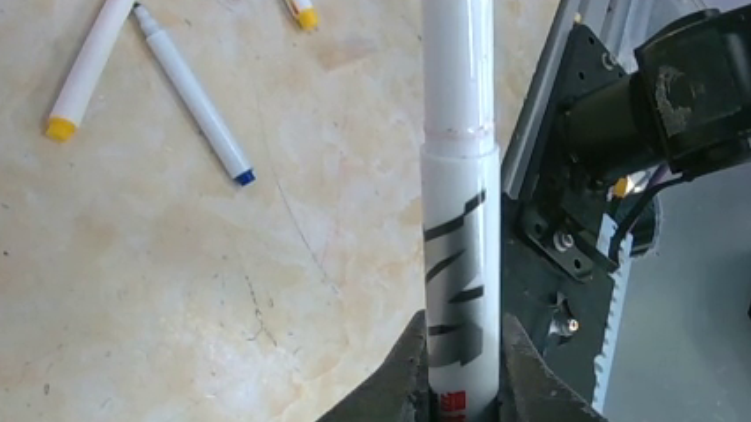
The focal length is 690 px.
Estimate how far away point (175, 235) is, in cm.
27.6
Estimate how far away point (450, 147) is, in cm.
8.3
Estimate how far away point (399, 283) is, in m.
0.352
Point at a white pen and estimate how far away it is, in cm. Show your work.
Position in the image: (178, 73)
Endpoints: (137, 4), (247, 182)
Size in the image = √((247 - 137)² + (182 - 4)²) = 209 px
Physical size ≈ 8.4 cm
Distance = focal length × physical size / size in the image = 690 × 8.4 / 209 = 27.7 cm
